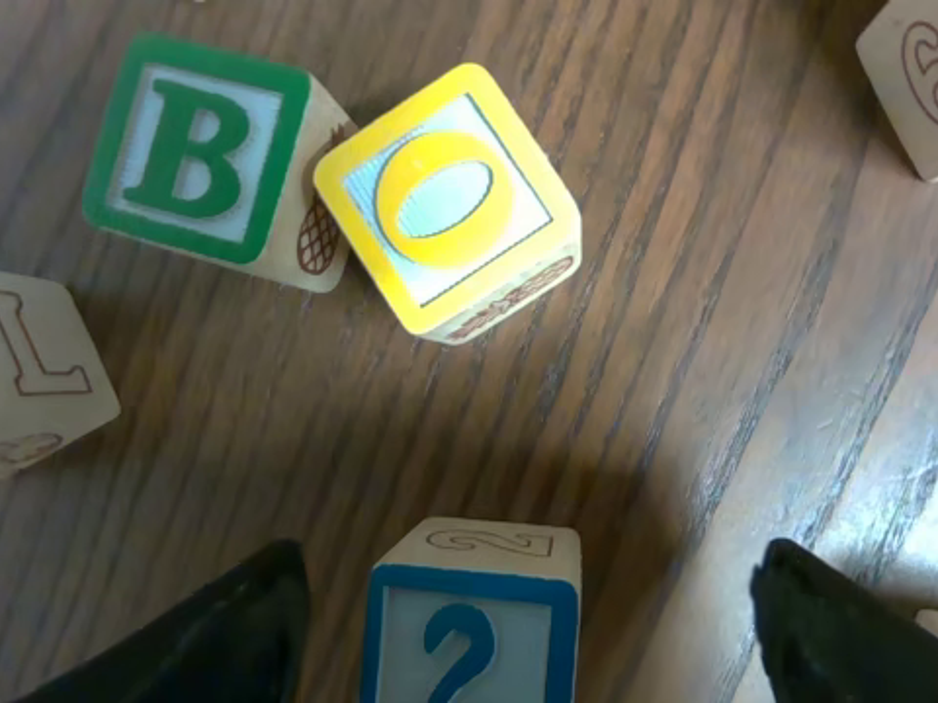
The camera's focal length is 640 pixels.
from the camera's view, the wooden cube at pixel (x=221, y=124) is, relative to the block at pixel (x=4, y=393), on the right.
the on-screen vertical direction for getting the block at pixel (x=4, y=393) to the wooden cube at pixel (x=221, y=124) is up
